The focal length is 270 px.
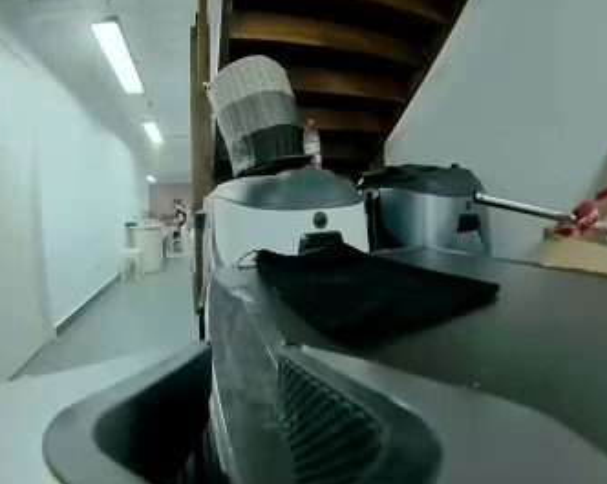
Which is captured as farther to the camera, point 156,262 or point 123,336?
point 156,262

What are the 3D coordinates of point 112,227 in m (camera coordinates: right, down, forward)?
(-2.481, -0.140, 3.063)

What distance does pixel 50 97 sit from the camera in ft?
4.580

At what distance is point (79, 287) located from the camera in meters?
2.091

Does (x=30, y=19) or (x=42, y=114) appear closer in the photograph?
(x=30, y=19)

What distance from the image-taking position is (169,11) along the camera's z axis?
1.500 meters

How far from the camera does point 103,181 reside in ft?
8.867

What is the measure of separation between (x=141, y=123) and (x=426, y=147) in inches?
142.58

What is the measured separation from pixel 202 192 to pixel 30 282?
1366 mm

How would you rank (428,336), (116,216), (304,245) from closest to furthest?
(428,336), (304,245), (116,216)

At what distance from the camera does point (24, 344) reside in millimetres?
1186

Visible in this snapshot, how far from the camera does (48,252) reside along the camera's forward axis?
1556 mm

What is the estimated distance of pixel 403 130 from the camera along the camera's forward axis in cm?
181.7

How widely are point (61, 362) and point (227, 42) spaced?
215.9cm

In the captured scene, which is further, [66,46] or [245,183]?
[66,46]

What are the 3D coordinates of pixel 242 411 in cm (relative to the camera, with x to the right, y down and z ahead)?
(-3.3, 10.2, 15.1)

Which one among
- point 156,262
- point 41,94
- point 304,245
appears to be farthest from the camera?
point 156,262

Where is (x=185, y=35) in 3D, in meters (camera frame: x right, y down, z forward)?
(-0.966, -1.794, 1.841)

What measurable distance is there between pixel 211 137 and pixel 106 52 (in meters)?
1.097

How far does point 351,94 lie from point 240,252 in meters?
1.228

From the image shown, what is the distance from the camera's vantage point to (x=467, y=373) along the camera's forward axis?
0.601 ft

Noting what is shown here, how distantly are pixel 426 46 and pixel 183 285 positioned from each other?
3.372m

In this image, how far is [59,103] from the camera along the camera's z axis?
5.046ft
